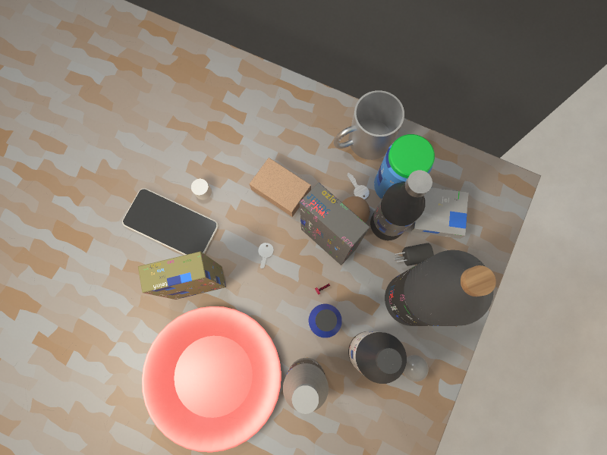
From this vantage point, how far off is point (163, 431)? Seen from the camera, point (163, 431) lies at a depth of 69.8 cm.
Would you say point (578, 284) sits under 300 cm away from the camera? Yes
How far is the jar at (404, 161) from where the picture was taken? The distance between the lens and the jar at (404, 161) is 65.1 cm.
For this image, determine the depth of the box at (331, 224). The estimated depth of the box at (331, 224) from the camera is 60.3 cm.
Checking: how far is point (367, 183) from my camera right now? Relative to the camera, point (367, 183) sits at a depth of 79.9 cm.
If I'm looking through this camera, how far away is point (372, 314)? Point (372, 314) lies at roughly 75.1 cm from the camera.
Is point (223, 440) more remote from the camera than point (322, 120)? No
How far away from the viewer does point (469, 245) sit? Point (469, 245) has a depth from the camera of 77.4 cm.
